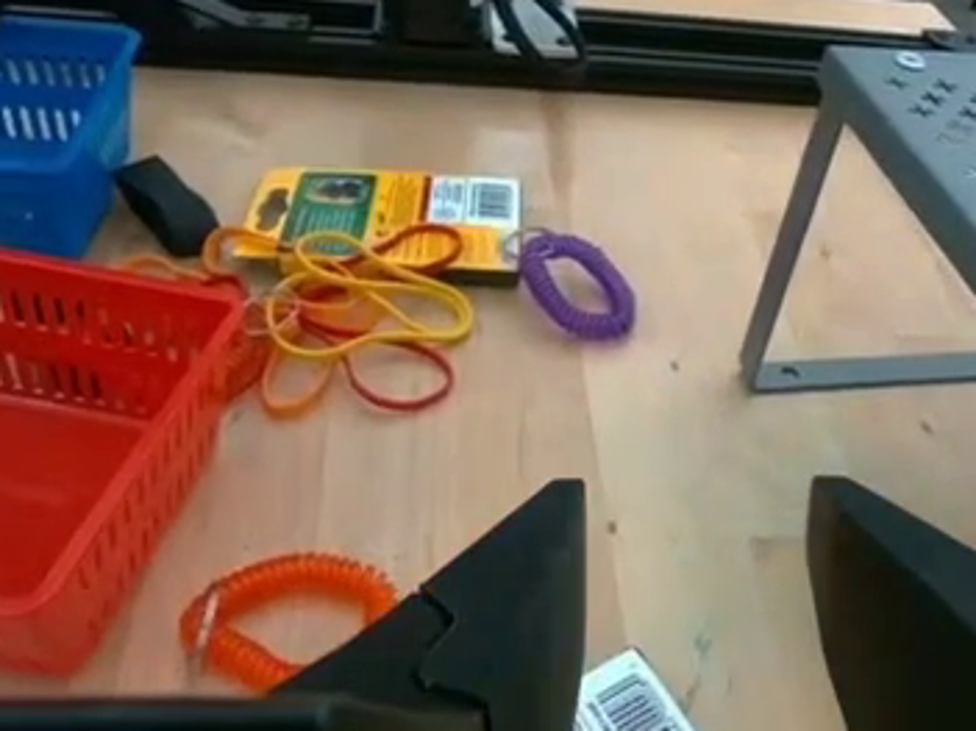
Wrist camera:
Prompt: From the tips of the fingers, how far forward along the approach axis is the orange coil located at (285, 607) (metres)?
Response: 0.124

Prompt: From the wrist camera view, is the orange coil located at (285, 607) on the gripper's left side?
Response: Yes

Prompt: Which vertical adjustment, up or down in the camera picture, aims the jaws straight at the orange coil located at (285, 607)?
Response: down

